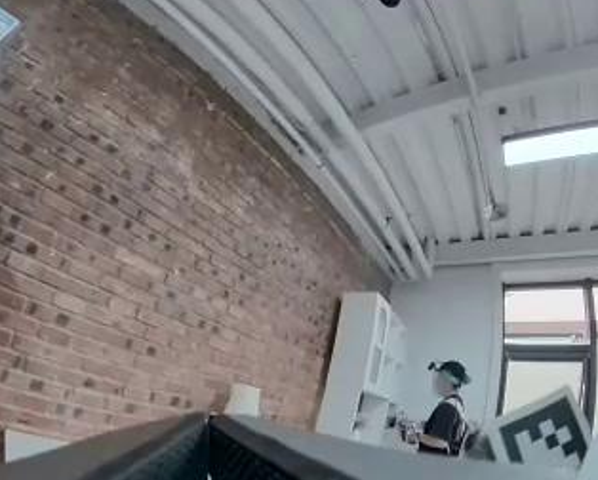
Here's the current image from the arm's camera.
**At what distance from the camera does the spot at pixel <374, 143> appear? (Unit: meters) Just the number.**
2.26

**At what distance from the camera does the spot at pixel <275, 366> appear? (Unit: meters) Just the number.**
1.57

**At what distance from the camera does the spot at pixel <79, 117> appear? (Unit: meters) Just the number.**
0.82

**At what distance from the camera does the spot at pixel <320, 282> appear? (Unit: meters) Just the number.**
2.08

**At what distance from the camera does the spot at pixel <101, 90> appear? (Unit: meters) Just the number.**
0.90

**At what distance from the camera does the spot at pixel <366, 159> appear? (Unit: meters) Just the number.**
1.86

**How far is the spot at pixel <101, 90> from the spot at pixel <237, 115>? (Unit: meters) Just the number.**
0.79

